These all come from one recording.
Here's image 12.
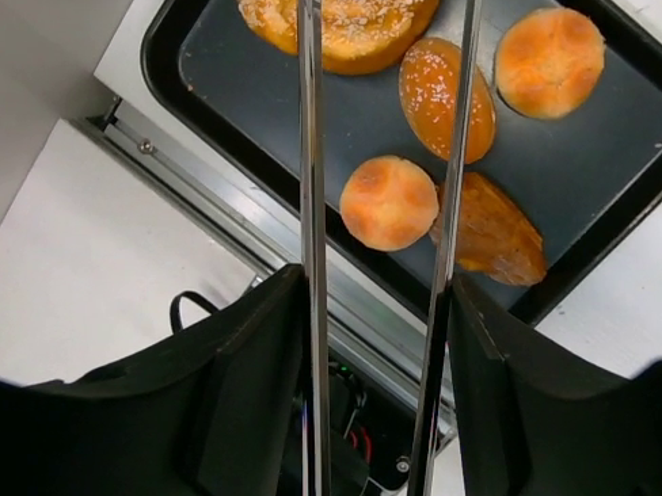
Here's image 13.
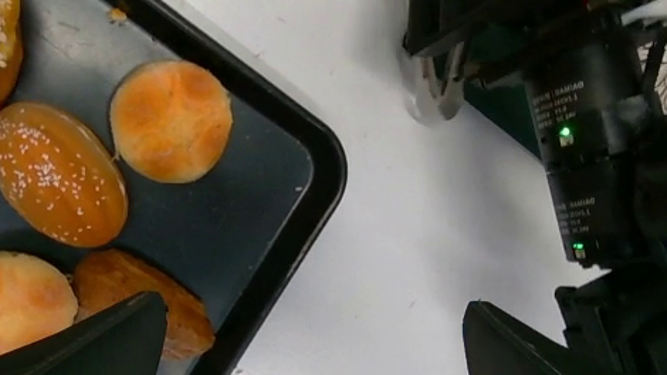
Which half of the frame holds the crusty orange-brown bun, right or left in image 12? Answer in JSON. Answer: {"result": "right"}
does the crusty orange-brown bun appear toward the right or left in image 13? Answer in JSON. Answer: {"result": "left"}
